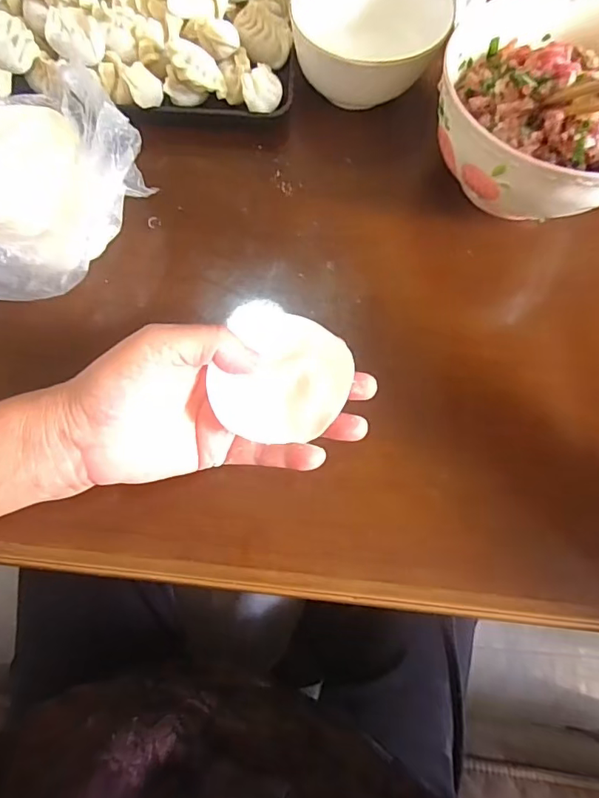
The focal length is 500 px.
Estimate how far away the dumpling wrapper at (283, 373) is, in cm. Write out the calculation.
Edge pixels: (208, 366), (337, 415)
True size: about 7.5 cm
Apparent size = sqrt((337 - 208)^2 + (415 - 366)^2) = 138 px
Depth = focal length * true size / apparent size = 500 * 7.5 / 138 = 27.2 cm
